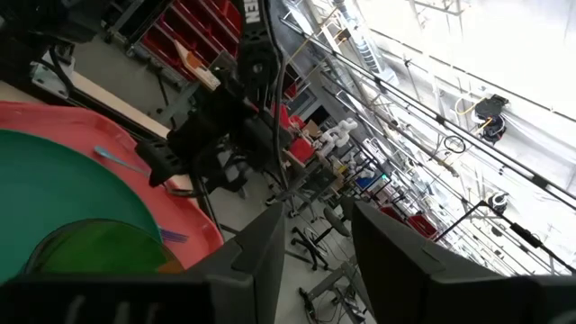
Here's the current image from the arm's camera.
pixel (498,106) depth from viewpoint: 3.1m
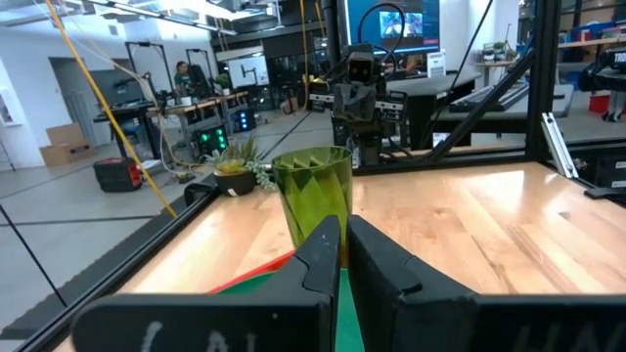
pixel (71,206) depth from viewpoint: 3.4m
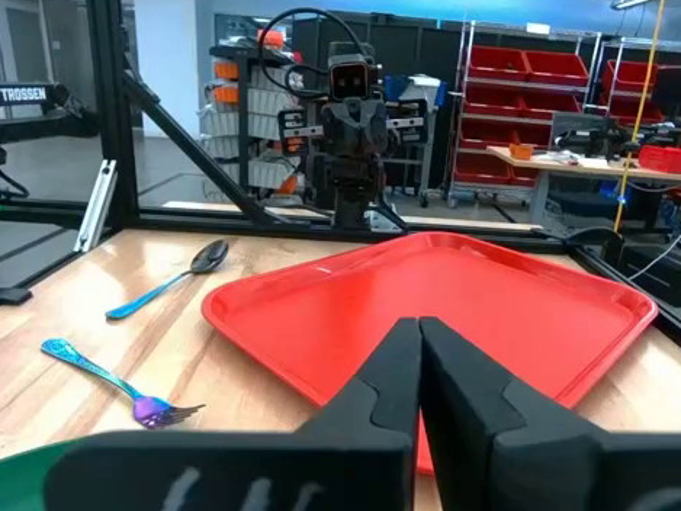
pixel (60,26) depth from viewpoint: 4.6m
